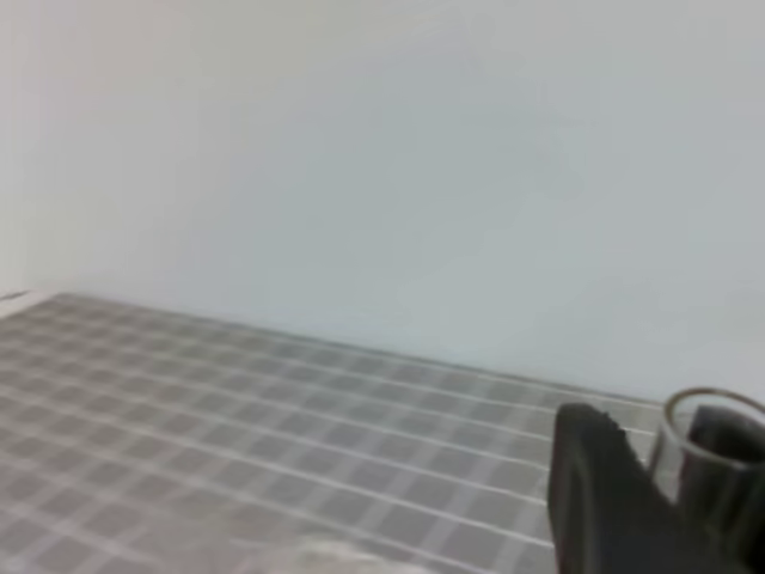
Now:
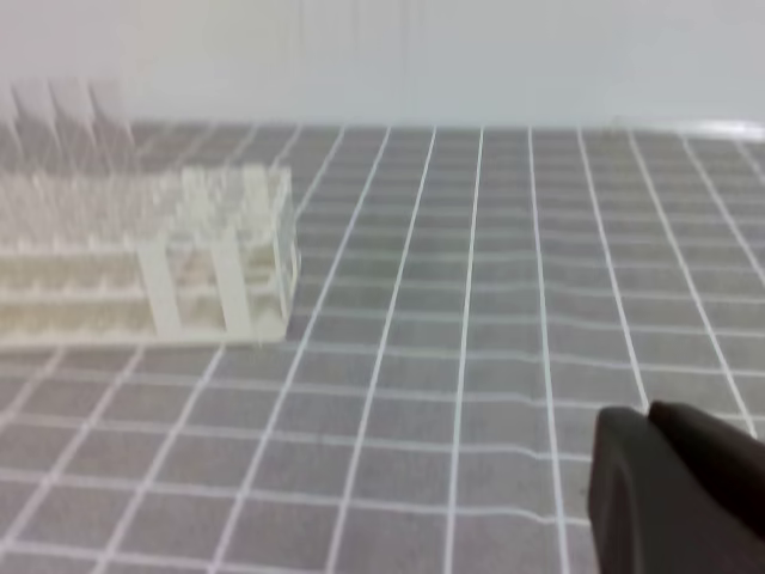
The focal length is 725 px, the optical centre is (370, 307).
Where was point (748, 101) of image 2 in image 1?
out of view
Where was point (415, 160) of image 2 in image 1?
out of view
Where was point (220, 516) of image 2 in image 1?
out of view
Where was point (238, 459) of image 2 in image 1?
out of view
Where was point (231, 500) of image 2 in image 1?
out of view
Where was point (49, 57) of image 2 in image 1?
[387, 277]
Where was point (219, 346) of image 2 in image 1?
out of view
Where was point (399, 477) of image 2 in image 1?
out of view
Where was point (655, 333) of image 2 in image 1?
out of view
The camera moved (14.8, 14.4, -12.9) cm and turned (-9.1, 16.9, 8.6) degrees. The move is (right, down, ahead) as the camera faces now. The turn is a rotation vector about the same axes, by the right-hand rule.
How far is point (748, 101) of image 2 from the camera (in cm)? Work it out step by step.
In image 1: out of view, so can't triangulate
Depth ≈ 74.5 cm
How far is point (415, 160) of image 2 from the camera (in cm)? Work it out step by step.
In image 1: out of view, so can't triangulate
Depth ≈ 72.9 cm
